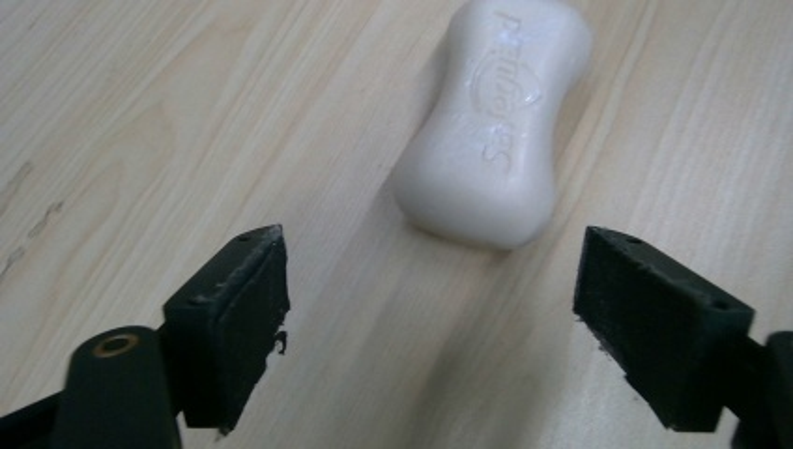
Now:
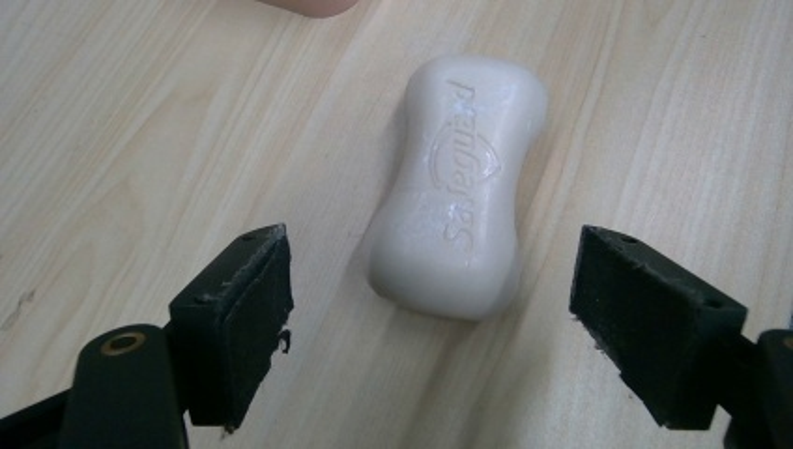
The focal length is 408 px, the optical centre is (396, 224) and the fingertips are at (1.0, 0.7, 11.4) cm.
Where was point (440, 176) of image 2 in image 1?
[481, 100]
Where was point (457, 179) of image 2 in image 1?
[498, 103]
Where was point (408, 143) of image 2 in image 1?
[448, 74]
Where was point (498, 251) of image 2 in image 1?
[536, 176]
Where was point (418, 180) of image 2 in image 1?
[458, 103]
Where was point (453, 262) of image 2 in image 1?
[490, 182]
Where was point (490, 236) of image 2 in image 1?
[529, 160]
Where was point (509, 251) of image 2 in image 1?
[546, 180]
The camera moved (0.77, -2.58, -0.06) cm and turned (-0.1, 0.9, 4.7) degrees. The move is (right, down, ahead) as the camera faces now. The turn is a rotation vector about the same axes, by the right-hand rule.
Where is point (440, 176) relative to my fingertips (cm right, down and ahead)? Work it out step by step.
In image 1: (481, 100)
Lens distortion: small
Corrected for the turn = (481, 100) rotated by (0.1, -0.9, -4.7) degrees = (464, 93)
Shift in y = 93 − 176 = -83 px
Pixels from centre = 93 − 224 = -131 px
Depth = (focal length × move down − pixels from centre × move ahead) ÷ shift = (408 × (-2.58) − (-131) × (-0.06)) ÷ (-83) = (-1052.64 − 7.86) ÷ (-83) = -1060.5 ÷ (-83) = 12.8 cm
Right of the camera = (x − centre x) × depth ÷ focal length = (440 − 396) × 12.8 ÷ 408 = 1.4 cm
Down from the camera = (y − centre y) × depth ÷ focal length = (176 − 224) × 12.8 ÷ 408 = -1.5 cm
From the fingertips = (right, down, depth) − fingertips = (1.4, -1.5, 12.8) − (1.0, 0.7, 11.4) = (0.4, -2.2, 1.4) cm
Between the fingers? no
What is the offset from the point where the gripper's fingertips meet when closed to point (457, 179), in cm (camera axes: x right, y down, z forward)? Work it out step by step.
In image 1: (498, 103)
Lens distortion: small
Corrected for the turn = (498, 103) rotated by (0.1, -0.9, -4.7) degrees = (481, 95)
Shift in y = 95 − 179 = -84 px
Pixels from centre = 95 − 224 = -129 px
Depth = (focal length × move down − pixels from centre × move ahead) ÷ shift = (408 × (-2.58) − (-129) × (-0.06)) ÷ (-84) = (-1052.64 − 7.74) ÷ (-84) = -1060.38 ÷ (-84) = 12.6 cm
Right of the camera = (x − centre x) × depth ÷ focal length = (457 − 396) × 12.6 ÷ 408 = 1.9 cm
Down from the camera = (y − centre y) × depth ÷ focal length = (179 − 224) × 12.6 ÷ 408 = -1.4 cm
From the fingertips = (right, down, depth) − fingertips = (1.9, -1.4, 12.6) − (1.0, 0.7, 11.4) = (0.9, -2.1, 1.2) cm
Between the fingers? no
